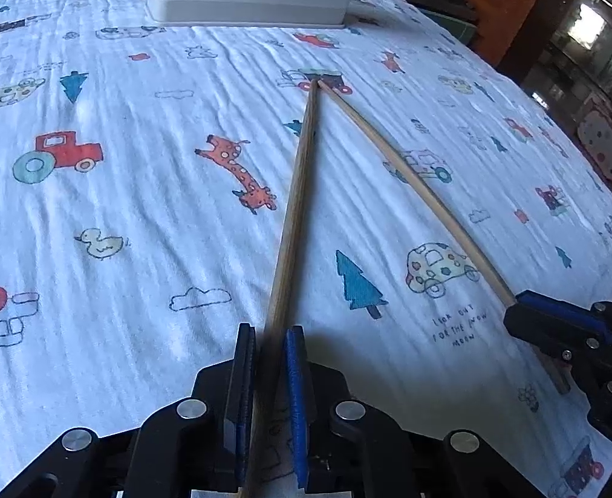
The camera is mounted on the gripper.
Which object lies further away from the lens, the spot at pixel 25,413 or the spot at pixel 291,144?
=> The spot at pixel 291,144
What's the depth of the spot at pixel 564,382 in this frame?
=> 0.156 meters
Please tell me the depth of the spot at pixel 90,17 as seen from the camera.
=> 0.230 meters
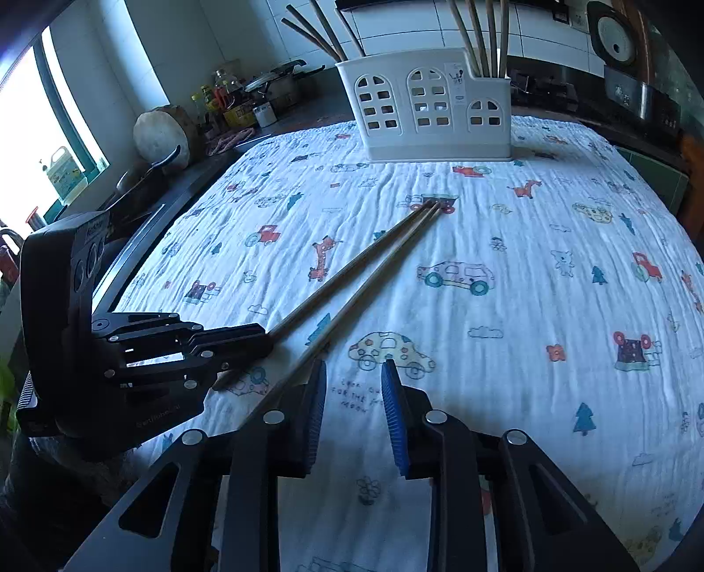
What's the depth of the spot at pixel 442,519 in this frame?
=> 0.042 meters
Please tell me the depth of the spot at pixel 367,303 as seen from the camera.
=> 0.183 meters
